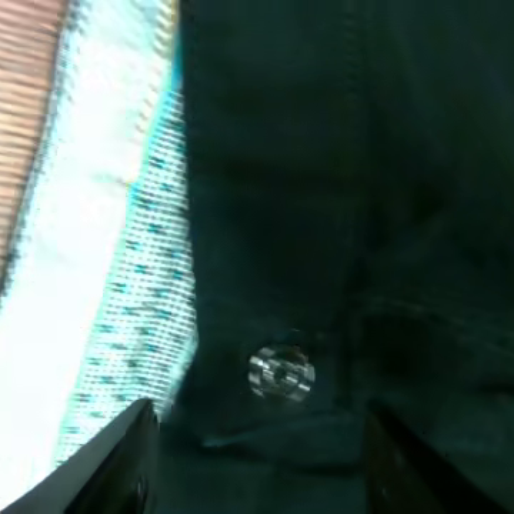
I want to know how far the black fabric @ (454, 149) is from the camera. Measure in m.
0.125 meters

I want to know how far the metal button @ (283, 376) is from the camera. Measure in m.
0.125 meters

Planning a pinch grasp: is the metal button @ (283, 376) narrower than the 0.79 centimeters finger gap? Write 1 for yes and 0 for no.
0

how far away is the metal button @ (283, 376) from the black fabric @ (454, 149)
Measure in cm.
7.7 centimeters

